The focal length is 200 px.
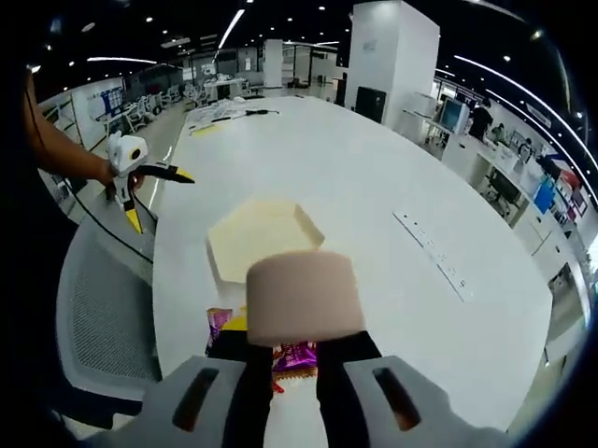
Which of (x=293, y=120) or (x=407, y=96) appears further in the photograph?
(x=407, y=96)

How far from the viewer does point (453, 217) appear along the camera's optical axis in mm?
477

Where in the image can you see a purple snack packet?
(295, 356)

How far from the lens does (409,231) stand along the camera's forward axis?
0.43m

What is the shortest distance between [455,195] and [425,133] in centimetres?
307.2

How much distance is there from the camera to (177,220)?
1.376ft

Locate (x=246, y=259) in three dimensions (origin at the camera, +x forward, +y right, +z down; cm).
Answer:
(35.2, -9.3, 6.3)

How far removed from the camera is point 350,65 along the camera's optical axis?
7.849 feet

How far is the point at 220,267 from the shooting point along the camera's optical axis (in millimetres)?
319

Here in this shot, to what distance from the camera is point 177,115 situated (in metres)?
4.40

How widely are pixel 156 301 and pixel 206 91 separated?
5.78 metres

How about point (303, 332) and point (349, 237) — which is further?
point (349, 237)

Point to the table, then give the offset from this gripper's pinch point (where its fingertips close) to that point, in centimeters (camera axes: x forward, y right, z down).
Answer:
[374,196], offset (38.7, 20.4, -13.8)

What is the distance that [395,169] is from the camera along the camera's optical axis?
64.4 centimetres

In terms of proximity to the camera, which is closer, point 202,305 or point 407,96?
point 202,305

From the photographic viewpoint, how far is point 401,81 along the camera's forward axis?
1.91m

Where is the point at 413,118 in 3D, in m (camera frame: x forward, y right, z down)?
(2.385, 1.856, -1.717)

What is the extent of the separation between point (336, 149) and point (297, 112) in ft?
2.00

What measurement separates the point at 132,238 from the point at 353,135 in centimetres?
94.7
